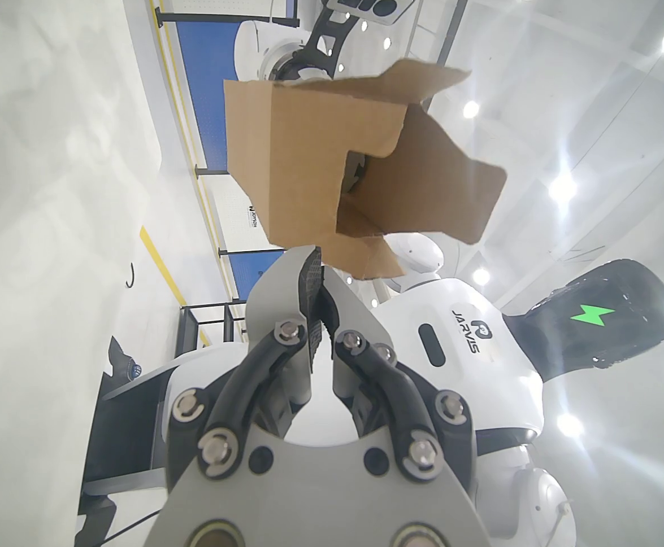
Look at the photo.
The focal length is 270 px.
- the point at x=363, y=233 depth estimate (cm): 17.7
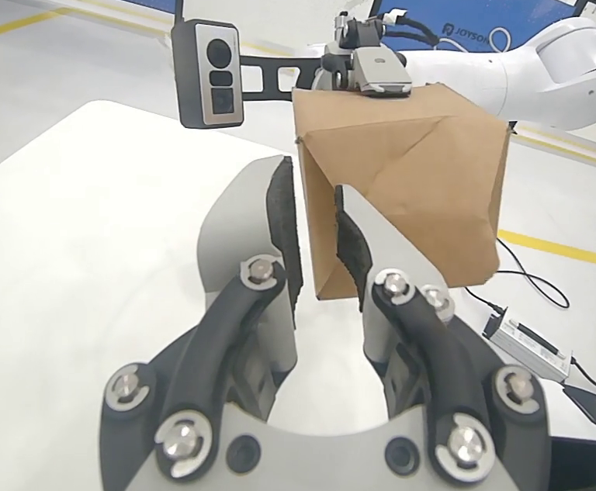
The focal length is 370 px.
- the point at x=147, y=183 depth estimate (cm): 49.9
